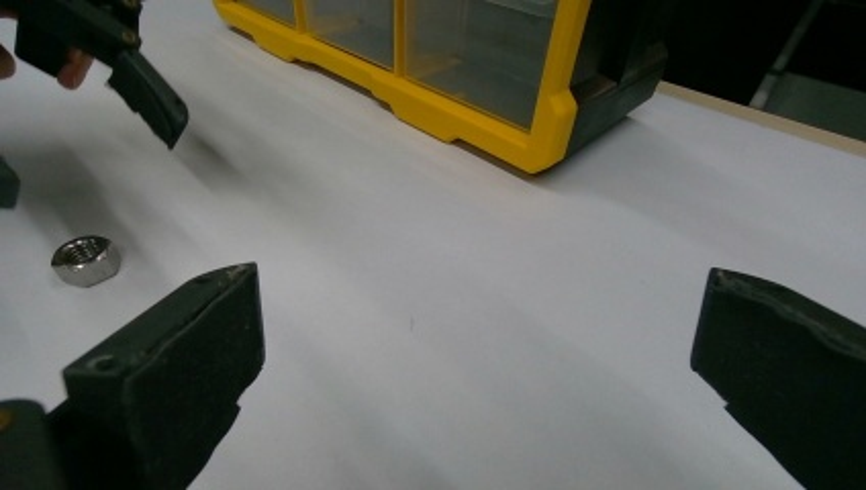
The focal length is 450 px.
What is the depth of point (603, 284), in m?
0.212
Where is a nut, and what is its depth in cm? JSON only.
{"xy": [84, 258], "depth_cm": 19.9}
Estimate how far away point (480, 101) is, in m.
0.280
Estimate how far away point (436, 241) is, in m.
0.228
